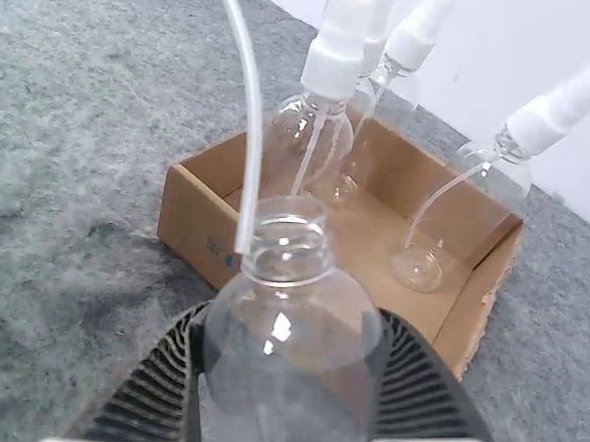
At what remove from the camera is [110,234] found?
0.793ft

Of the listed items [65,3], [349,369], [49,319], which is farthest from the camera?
[65,3]

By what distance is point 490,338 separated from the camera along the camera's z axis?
28.0 cm

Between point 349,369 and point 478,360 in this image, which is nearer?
point 349,369

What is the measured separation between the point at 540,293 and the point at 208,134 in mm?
265

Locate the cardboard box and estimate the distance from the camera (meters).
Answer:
(201, 223), 0.214 meters

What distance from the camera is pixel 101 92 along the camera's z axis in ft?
1.044

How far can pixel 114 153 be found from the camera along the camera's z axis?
28.2 centimetres

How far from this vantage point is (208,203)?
204 millimetres

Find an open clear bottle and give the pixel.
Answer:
(285, 354)

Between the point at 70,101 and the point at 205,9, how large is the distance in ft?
0.699

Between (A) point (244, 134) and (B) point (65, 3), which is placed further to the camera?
(B) point (65, 3)

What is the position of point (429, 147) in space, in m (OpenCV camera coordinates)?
(0.125, -0.069, 0.420)

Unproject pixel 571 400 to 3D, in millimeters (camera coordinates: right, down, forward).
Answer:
(164, 107, 267)

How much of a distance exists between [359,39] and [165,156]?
171 millimetres

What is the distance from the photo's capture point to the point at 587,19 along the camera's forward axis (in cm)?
36.7

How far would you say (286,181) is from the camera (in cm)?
20.9

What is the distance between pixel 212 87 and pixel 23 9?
0.510ft

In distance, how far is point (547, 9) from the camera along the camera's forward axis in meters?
0.382
